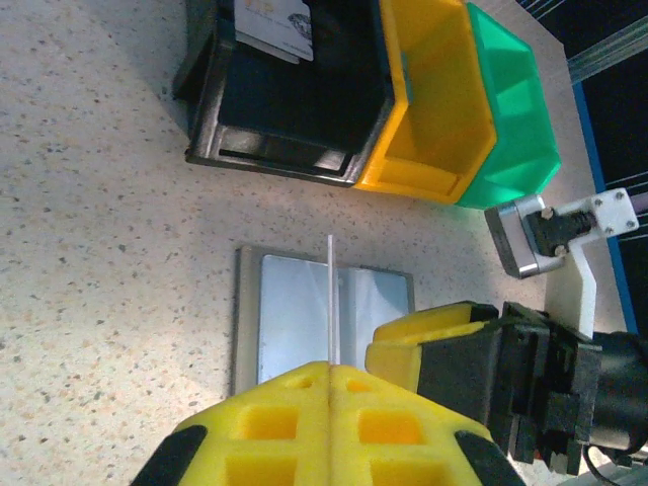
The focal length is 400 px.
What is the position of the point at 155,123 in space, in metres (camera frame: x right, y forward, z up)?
(-0.103, 0.239, 0.073)

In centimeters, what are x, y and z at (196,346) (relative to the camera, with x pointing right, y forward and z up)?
(-7.2, 22.3, -5.9)

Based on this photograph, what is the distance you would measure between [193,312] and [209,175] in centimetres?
8.7

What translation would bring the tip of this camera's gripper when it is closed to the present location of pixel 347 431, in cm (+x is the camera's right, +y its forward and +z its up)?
(0.3, -3.1, 0.4)

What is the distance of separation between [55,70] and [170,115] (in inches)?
2.45

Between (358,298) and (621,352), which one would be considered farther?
(358,298)

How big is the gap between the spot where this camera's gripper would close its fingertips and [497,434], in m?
0.13

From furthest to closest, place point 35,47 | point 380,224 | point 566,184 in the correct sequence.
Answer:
1. point 566,184
2. point 380,224
3. point 35,47

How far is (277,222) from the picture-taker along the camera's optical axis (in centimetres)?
27.5

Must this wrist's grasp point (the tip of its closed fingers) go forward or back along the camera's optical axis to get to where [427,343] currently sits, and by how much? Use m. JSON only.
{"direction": "forward", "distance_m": 0.096}

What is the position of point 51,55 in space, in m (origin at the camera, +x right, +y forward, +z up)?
(-0.149, 0.213, 0.102)

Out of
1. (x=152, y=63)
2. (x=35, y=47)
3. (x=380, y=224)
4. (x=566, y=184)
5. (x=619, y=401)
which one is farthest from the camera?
(x=566, y=184)

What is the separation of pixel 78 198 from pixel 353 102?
0.18 m

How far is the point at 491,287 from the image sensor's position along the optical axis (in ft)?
1.35

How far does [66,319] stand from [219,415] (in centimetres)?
16.3

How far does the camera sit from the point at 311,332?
0.27 meters

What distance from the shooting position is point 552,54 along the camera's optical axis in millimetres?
714

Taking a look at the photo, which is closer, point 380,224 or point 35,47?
point 35,47

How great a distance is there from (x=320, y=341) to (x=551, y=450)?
14.4cm

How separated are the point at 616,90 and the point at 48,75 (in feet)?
3.04

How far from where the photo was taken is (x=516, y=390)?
0.592ft

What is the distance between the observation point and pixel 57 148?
0.20 meters

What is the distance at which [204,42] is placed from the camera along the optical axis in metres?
0.20

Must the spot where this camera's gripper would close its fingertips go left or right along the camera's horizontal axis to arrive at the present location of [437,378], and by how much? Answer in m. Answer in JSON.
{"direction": "right", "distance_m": 0.052}

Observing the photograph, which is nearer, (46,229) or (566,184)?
(46,229)

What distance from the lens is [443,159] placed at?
1.180 ft

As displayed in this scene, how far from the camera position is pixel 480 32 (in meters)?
0.37
